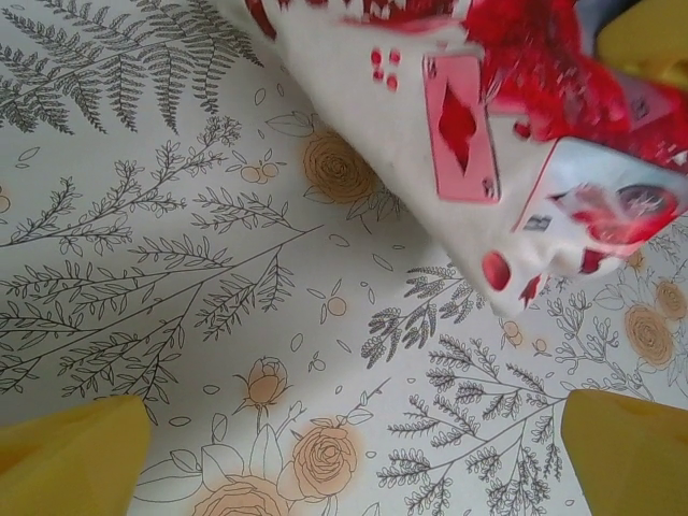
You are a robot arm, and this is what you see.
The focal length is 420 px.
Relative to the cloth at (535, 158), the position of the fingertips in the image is lower.
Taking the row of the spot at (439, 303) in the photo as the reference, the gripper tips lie below it.
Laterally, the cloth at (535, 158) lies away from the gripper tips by 58 mm right.
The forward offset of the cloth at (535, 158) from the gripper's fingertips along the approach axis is 65 mm.
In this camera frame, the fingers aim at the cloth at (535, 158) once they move up.
